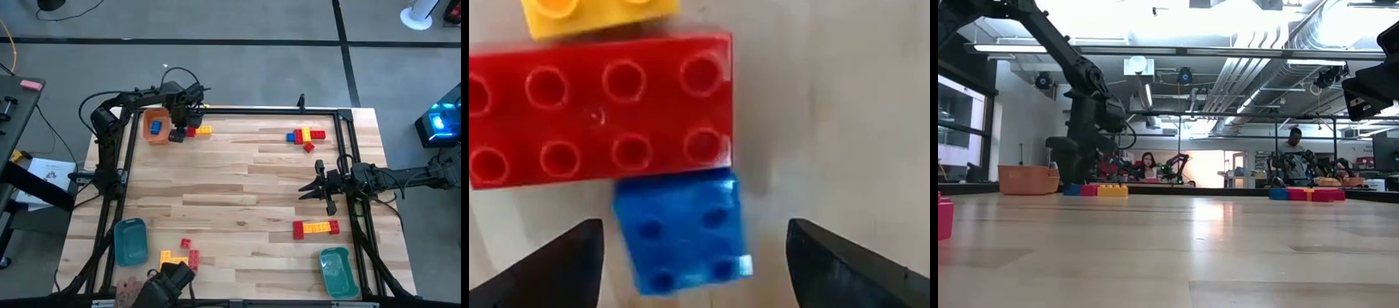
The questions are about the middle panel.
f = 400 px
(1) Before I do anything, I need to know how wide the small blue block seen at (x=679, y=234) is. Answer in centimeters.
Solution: 2.9 cm
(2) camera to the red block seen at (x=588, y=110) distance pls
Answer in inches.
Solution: 3.3 in
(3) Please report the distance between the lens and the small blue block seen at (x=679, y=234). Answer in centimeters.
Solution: 9.8 cm
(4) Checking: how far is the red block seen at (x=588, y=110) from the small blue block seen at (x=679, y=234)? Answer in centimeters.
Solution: 3.7 cm
